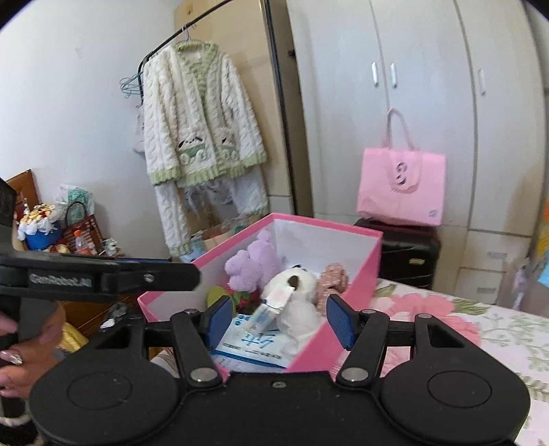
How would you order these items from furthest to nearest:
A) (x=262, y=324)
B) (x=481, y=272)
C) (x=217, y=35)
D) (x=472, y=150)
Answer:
(x=217, y=35) > (x=481, y=272) > (x=472, y=150) > (x=262, y=324)

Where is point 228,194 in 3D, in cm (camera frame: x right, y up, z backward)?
(-29.1, 27.8, -145.6)

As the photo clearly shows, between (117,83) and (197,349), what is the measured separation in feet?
5.315

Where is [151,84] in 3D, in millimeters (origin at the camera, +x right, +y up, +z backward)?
(-498, 615, -766)

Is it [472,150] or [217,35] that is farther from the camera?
[217,35]

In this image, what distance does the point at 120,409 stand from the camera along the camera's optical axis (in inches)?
1.44

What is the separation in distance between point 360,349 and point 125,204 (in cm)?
158.5

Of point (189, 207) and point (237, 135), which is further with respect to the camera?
point (189, 207)

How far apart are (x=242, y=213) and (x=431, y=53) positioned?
116.3 centimetres

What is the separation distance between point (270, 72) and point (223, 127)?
36.7 cm

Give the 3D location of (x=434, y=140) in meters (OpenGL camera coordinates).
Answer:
(0.582, 0.379, -0.770)

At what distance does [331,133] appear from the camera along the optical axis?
955 millimetres

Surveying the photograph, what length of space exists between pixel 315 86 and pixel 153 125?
654 millimetres

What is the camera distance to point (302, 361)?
19.4cm

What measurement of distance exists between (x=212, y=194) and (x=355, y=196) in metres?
0.861

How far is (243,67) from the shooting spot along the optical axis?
1.066 meters

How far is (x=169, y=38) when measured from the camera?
34.18 inches

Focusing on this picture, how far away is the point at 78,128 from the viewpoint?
94.9cm

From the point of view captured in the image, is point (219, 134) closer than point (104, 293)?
No

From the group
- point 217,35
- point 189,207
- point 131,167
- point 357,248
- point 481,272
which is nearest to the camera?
point 357,248

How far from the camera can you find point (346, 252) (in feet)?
1.309

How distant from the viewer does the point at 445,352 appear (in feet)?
0.184

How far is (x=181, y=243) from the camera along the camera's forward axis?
1071mm
